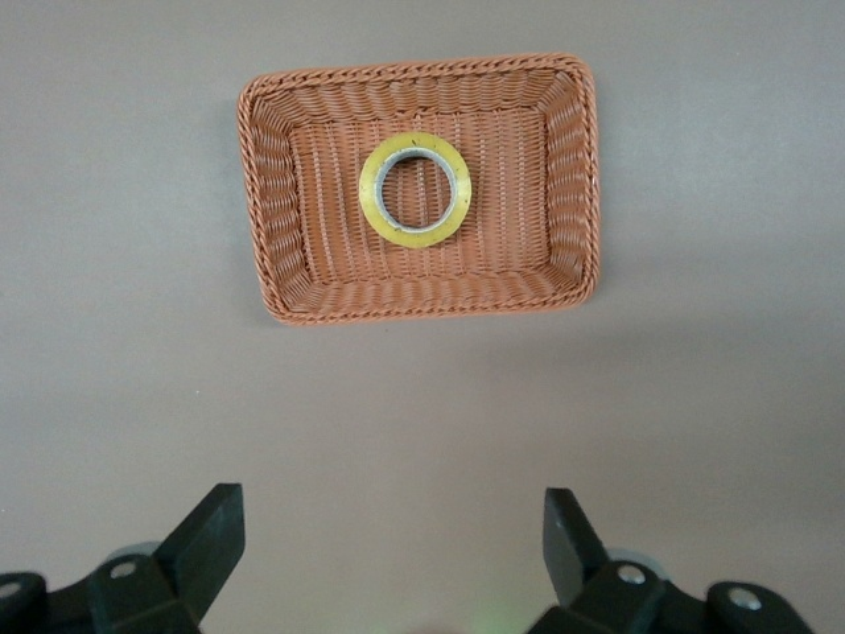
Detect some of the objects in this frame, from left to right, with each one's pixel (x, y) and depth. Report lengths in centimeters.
yellow tape roll: [395, 148], 50.3 cm
brown wicker basket: [524, 127], 54.8 cm

